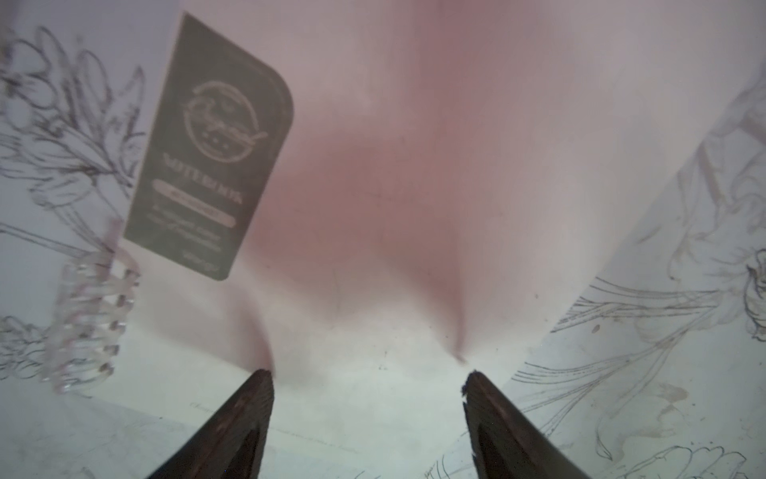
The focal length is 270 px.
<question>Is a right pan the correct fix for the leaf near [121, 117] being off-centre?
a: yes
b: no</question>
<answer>b</answer>
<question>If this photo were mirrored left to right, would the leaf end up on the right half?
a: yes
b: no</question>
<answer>a</answer>
